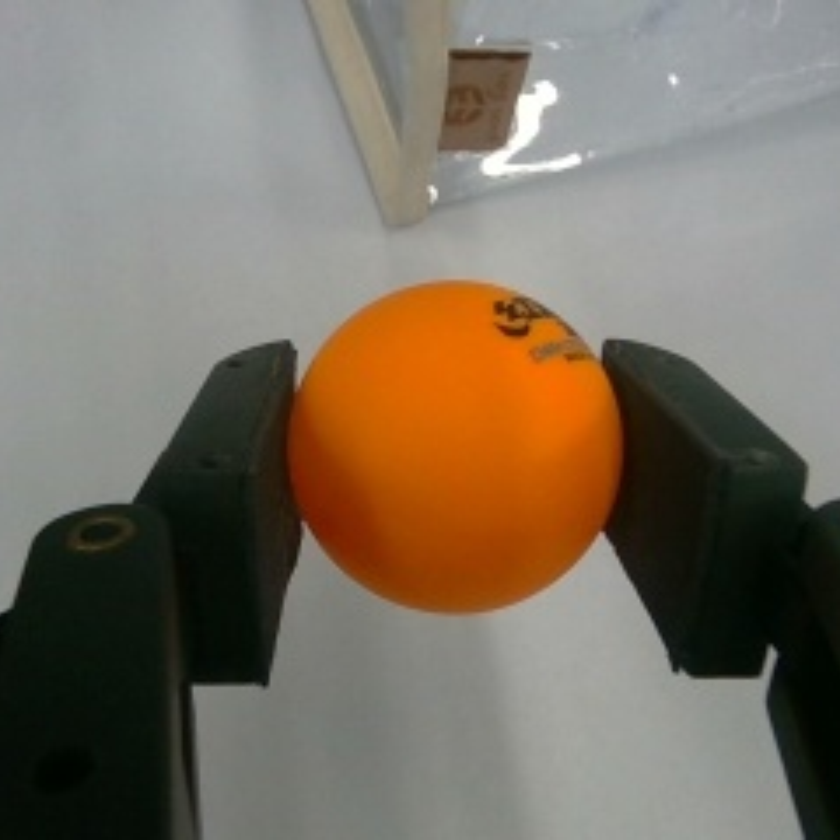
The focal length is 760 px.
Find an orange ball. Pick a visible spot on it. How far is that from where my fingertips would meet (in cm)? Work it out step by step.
Where the fingertips would meet: pixel (453, 478), depth ≈ 11.2 cm
Orange ball: pixel (456, 446), depth ≈ 8.9 cm
Forward = object depth - fingertip depth = 8.9 - 11.2 = -2.3 cm
Right of the fingertips ≈ -0.1 cm
Down from the fingertips ≈ -0.5 cm
Distance = √(forward² + right² + down²) = √((-2.3)² + (-0.1)² + (-0.5)²) = 2.4 cm
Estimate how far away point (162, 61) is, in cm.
22.6
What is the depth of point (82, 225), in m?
0.22
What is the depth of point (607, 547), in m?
0.19
